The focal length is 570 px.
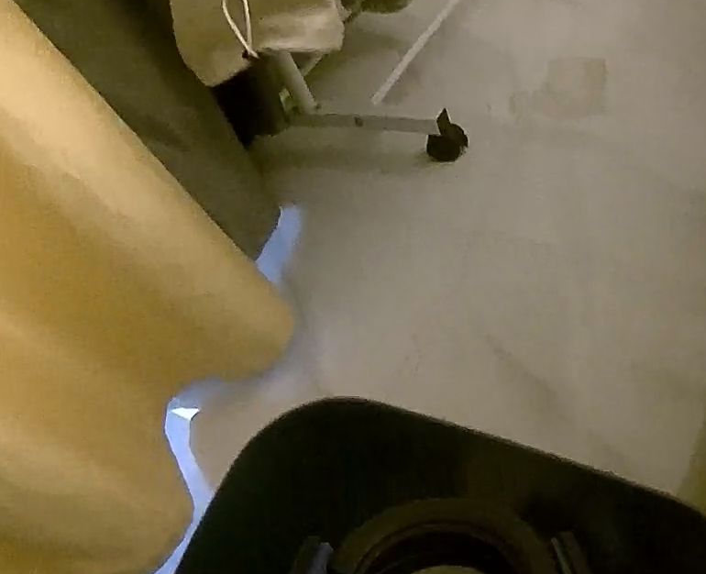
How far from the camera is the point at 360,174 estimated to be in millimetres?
716

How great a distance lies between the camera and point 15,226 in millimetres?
410

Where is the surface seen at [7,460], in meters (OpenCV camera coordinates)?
(-0.312, 0.132, 0.415)

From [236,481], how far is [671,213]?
51.6cm

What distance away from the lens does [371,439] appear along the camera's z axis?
8.33 inches

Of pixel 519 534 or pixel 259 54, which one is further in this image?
pixel 259 54

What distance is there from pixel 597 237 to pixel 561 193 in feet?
0.235

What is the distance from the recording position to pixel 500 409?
1.582ft

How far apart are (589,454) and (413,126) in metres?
0.433

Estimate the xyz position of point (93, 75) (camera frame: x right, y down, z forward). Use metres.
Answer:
(-0.248, -0.209, 0.471)

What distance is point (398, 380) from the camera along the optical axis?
53.8cm

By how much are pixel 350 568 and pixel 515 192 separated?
0.567m

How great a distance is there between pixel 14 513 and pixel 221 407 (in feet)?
0.847

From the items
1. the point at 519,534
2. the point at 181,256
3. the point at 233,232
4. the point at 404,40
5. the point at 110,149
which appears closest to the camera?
the point at 519,534

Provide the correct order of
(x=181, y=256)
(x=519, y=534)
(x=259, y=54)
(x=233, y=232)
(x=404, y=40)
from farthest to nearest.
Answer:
(x=404, y=40) > (x=233, y=232) > (x=181, y=256) > (x=259, y=54) > (x=519, y=534)

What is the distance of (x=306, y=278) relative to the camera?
0.653 metres

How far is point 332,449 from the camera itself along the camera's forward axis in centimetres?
21.6

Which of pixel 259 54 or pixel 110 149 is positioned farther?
pixel 110 149

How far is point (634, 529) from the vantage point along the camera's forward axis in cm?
15.8

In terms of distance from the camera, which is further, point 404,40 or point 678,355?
point 404,40

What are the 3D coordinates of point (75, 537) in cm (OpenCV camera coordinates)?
(-30.1, 24.1, 49.7)

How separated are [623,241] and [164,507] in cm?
57.0

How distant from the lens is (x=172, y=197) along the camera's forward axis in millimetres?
516
